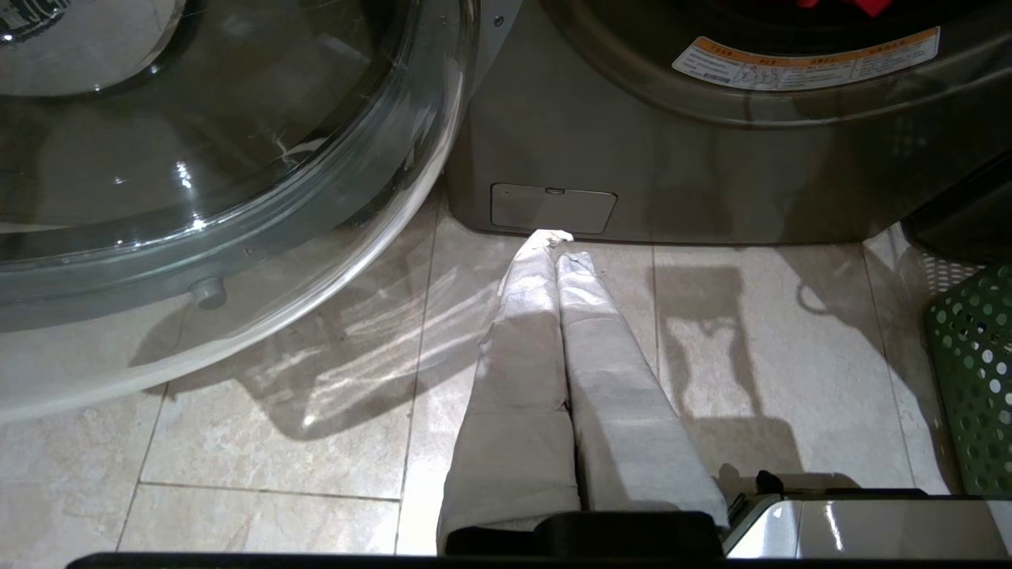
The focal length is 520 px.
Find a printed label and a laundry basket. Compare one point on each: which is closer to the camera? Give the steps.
Printed label: pixel (732, 68), depth ~ 51.2 cm
Laundry basket: pixel (968, 314), depth ~ 67.5 cm
Comparison: 51.2 < 67.5
Closer: printed label
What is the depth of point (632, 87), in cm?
49.6
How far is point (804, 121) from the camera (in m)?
0.53
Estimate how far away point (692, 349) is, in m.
0.75
